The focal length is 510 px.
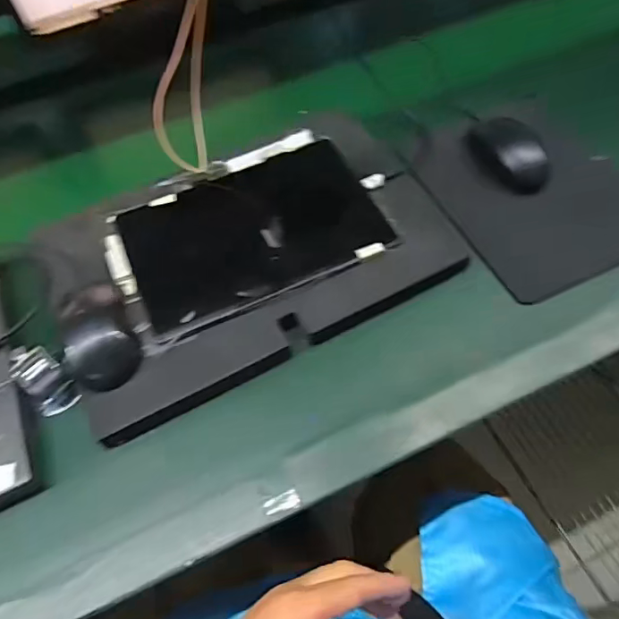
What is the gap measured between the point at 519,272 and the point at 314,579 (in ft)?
1.26

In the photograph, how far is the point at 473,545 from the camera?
0.54 m

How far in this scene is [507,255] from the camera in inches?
22.17

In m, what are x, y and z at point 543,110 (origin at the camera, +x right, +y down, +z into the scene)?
(0.274, -0.233, 0.599)

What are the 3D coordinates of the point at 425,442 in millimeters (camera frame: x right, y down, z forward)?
(99, 114, 438)

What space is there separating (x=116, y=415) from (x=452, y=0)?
1.03m

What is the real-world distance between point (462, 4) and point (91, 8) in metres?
0.72

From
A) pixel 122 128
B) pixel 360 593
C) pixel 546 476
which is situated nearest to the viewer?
pixel 360 593

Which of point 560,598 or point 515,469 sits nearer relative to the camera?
point 560,598

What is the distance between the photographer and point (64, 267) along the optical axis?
506 mm

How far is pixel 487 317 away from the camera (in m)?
0.56

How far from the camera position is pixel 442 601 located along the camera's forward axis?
0.51 m

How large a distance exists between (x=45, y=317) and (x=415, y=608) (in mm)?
464

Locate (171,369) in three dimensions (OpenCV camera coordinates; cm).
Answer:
(-12.4, 5.4, 45.7)

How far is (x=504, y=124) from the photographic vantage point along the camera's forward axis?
60.3cm

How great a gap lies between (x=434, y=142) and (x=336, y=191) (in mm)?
246

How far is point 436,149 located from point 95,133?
0.56 metres

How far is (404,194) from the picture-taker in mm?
548

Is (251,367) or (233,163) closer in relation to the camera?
(251,367)

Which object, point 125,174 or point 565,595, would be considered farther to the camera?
point 125,174

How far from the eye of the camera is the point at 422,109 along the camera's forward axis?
24.21 inches

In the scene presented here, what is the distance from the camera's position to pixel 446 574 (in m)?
0.53

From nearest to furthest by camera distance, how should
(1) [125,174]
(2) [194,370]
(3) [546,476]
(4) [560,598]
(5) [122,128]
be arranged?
(2) [194,370]
(4) [560,598]
(1) [125,174]
(5) [122,128]
(3) [546,476]
